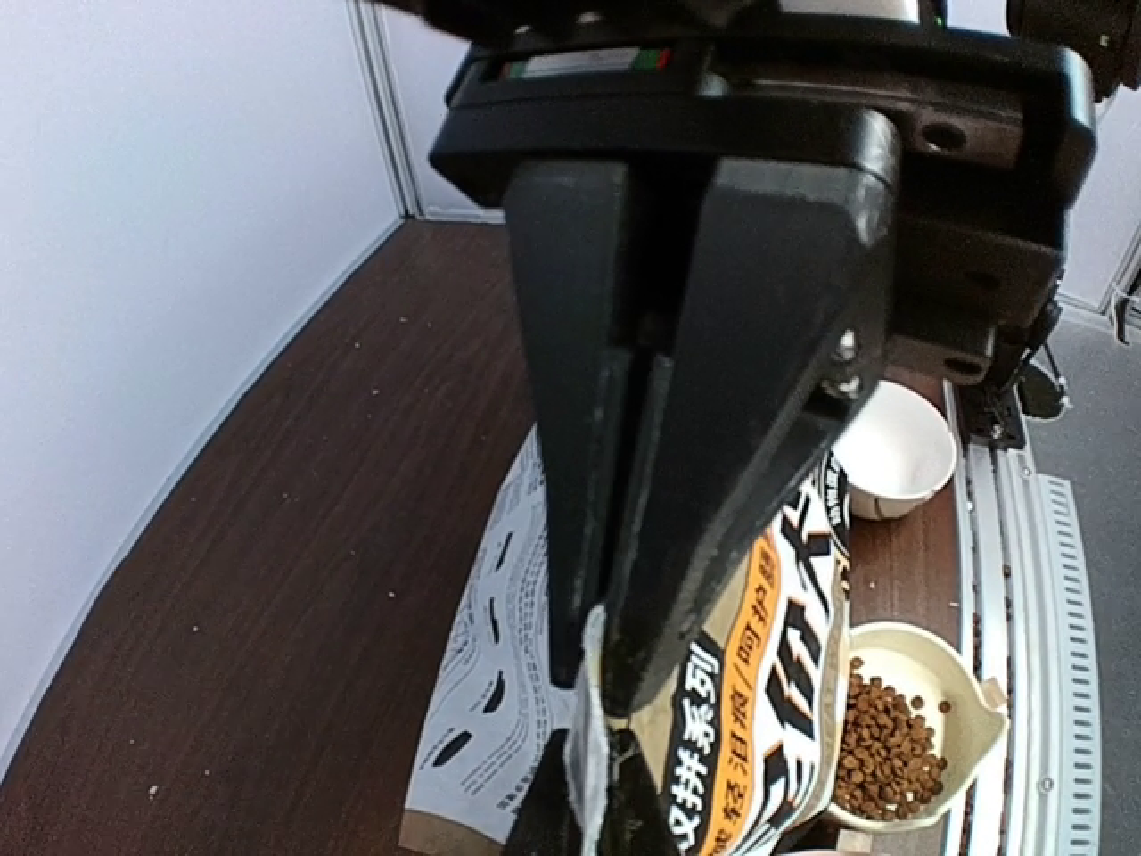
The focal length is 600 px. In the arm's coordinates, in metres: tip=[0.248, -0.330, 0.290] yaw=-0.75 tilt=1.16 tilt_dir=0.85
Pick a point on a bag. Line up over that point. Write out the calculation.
Bag: at (767, 714)
Where the gripper would land: (591, 758)
Gap right in the picture ≈ 0.043 m
Gap up in the picture ≈ 0.023 m
Picture right, in the arm's axes = (cos(yaw), sin(yaw)) = (cos(-0.75), sin(-0.75)) = (0.732, -0.682)
Picture up, in the arm's axes = (-sin(yaw), cos(yaw)) = (0.682, 0.732)
Move = gap right · picture right + gap up · picture up = 0.043 · (0.732, -0.682) + 0.023 · (0.682, 0.732) = (0.047, -0.012) m
Target = tip + move = (0.248, -0.330) + (0.047, -0.012) = (0.295, -0.342) m
Length of the move = √(0.047² + (-0.012)²) = 0.049 m
Lined up before the move (within 0.02 m)? 0.049 ≥ 0.02, so no
